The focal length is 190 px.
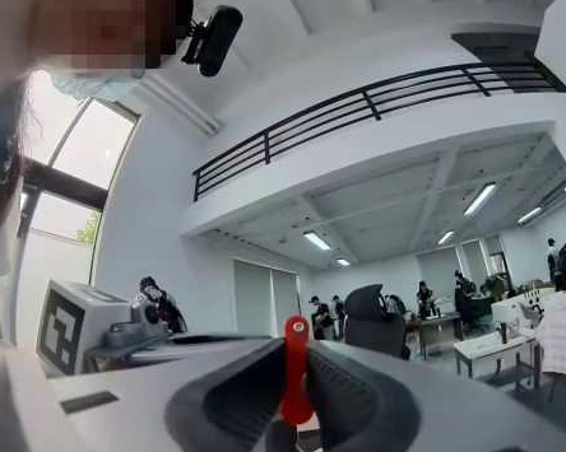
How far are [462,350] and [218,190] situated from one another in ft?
11.242

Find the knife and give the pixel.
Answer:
(297,369)

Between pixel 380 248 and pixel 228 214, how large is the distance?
14.667 feet

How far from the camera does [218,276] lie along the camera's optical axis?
11.550 ft

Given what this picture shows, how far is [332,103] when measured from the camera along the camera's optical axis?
99.51 inches

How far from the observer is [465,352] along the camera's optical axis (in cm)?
97.9

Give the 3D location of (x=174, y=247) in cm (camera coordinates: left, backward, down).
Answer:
(173.3, -287.9, 31.2)

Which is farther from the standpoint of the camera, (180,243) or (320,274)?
(320,274)

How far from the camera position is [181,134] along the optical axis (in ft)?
11.694

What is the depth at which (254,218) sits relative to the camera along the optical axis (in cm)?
334.7

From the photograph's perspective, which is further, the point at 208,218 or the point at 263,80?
the point at 263,80

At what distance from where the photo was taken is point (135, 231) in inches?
94.62

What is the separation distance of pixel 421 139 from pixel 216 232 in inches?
138.47

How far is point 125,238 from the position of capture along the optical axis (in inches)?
88.35

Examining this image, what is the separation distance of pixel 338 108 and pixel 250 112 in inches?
71.16

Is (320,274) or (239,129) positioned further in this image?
(320,274)

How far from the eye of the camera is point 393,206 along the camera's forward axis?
3283 mm

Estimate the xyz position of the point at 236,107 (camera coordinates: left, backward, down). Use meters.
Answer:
(0.993, -3.763, -2.482)
